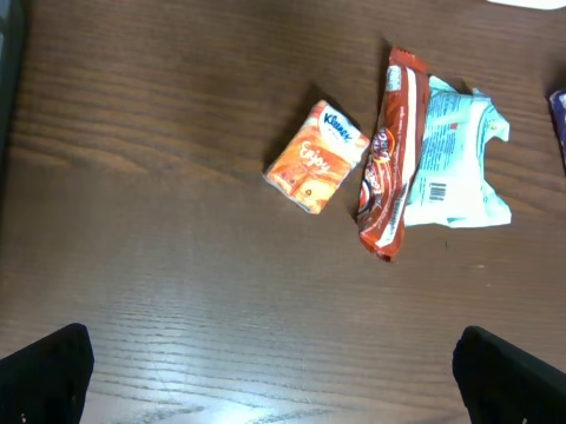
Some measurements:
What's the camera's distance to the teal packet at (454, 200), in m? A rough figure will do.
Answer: 0.29 metres.
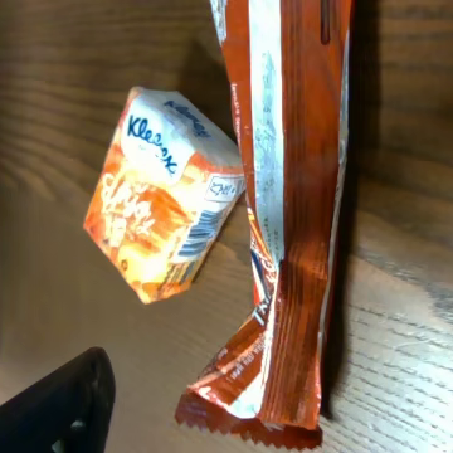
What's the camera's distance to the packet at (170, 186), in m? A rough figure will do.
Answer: 0.14 metres.
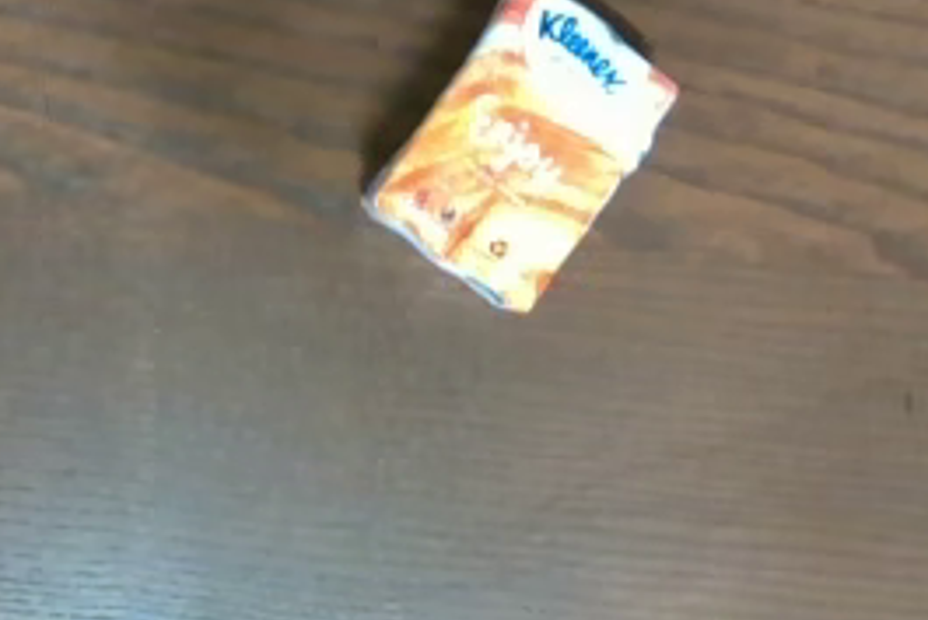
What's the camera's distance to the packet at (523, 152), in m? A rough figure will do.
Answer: 0.29 metres.
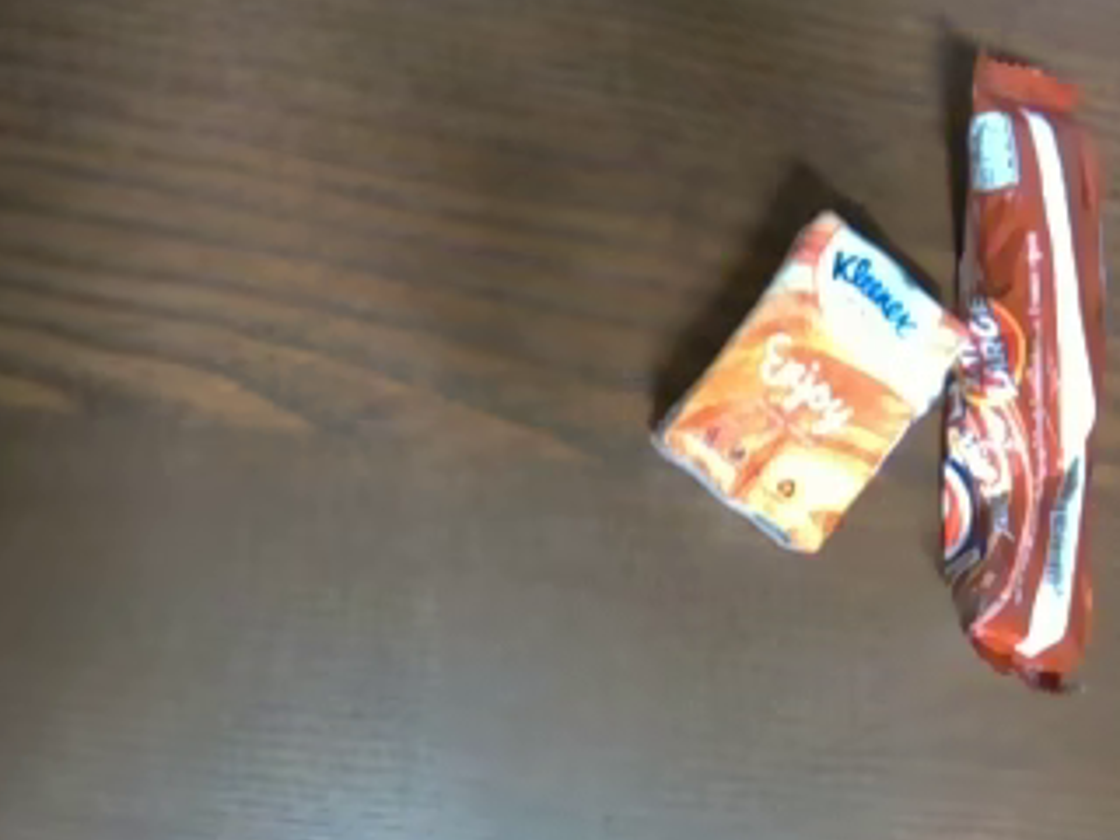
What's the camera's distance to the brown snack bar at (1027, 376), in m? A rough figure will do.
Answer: 0.30 metres.
